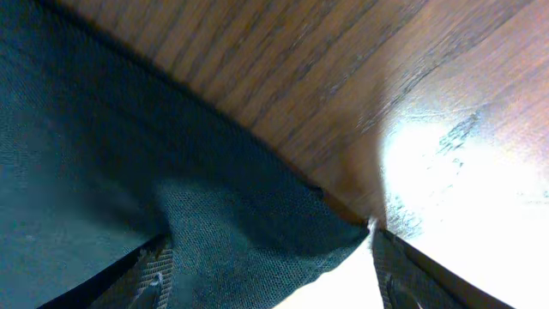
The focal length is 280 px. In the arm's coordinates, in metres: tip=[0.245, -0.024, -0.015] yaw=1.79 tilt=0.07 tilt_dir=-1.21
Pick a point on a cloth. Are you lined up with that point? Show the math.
Cloth: pixel (256, 232)
Going straight down, the gripper lands at: (271, 251)
Gap right in the image: about -0.005 m
Gap up in the image: about 0.008 m
Image right, in the arm's axes = (cos(yaw), sin(yaw)) = (cos(1.79), sin(1.79)) = (-0.217, 0.976)
Image up, in the arm's axes = (-sin(yaw), cos(yaw)) = (-0.976, -0.217)
Move = gap right * image right + gap up * image up = -0.005 * (-0.217, 0.976) + 0.008 * (-0.976, -0.217) = (-0.007, -0.007) m
Goal = tip + move = (0.245, -0.024) + (-0.007, -0.007) = (0.238, -0.031) m
Distance to move = sqrt((-0.007)^2 + (-0.007)^2) = 0.010 m
Lined up (within 0.02 m)? 0.010 < 0.02, so yes
